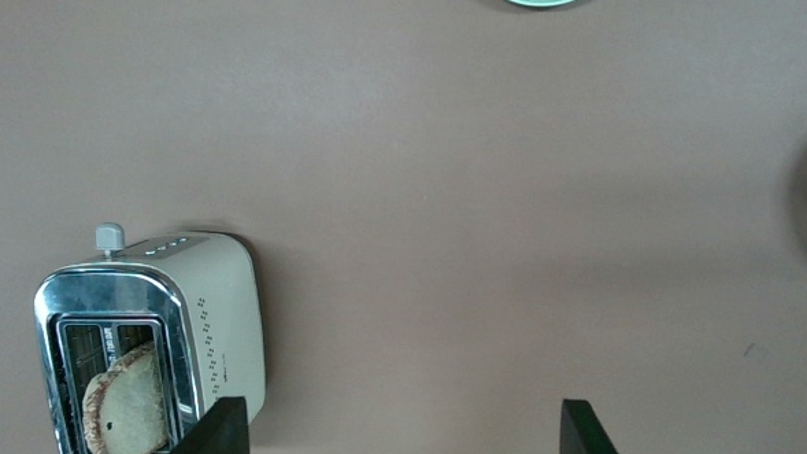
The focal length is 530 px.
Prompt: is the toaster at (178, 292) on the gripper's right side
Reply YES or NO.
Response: NO

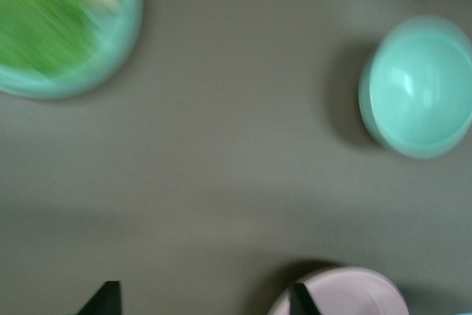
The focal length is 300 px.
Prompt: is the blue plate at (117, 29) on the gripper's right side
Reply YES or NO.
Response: NO

